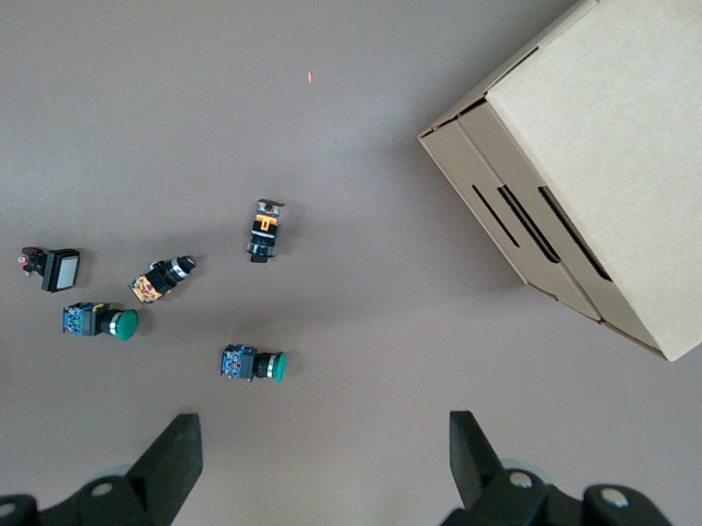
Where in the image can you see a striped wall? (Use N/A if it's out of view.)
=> N/A
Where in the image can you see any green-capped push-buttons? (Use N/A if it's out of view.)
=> (252,365)
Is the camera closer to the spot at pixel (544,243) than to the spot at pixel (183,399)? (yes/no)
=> Yes.
